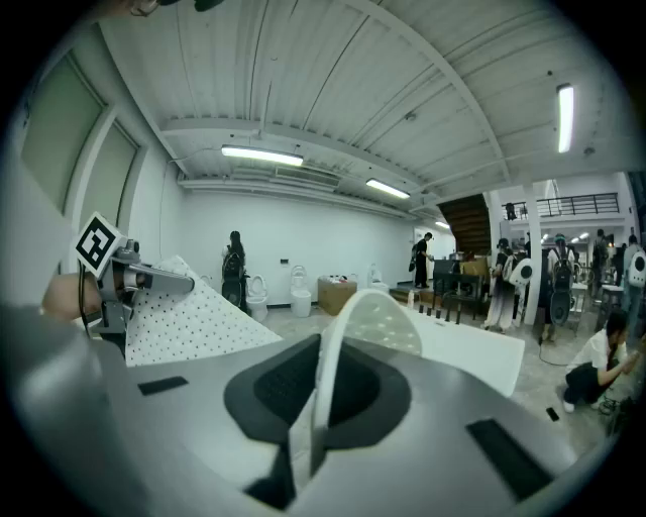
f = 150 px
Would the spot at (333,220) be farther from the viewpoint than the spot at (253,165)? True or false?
true
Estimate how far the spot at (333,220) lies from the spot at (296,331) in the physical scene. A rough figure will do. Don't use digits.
two hundred seventy-six centimetres
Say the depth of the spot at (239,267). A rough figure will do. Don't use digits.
two hundred thirty-five centimetres
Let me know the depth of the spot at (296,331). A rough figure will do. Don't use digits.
two hundred twenty-four centimetres
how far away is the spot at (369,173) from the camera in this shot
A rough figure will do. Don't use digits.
two hundred eighty-seven centimetres
